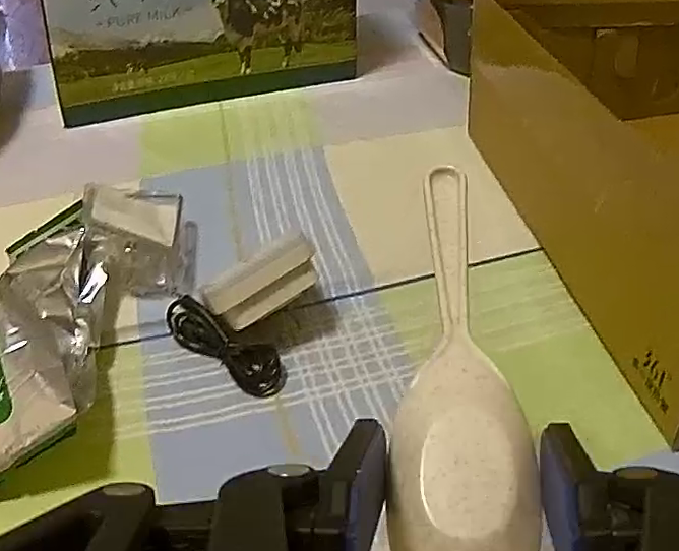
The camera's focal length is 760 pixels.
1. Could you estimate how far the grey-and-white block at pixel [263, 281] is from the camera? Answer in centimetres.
~39.3 centimetres
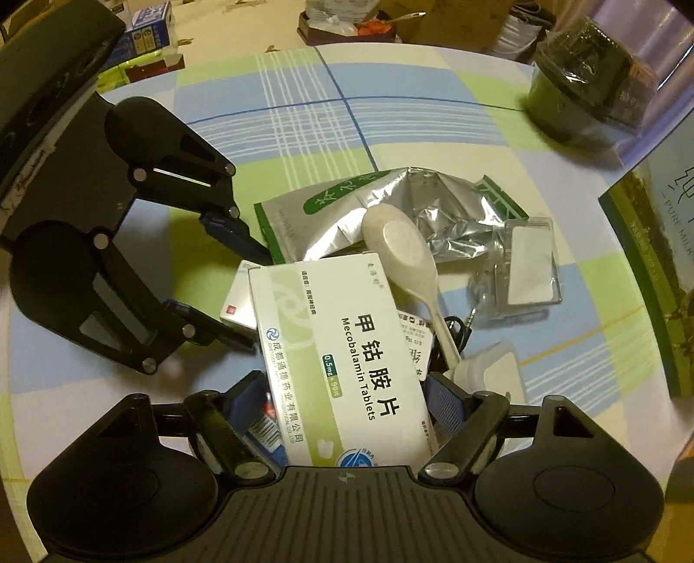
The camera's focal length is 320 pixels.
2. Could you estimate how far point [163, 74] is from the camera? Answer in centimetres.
~25.6 centimetres
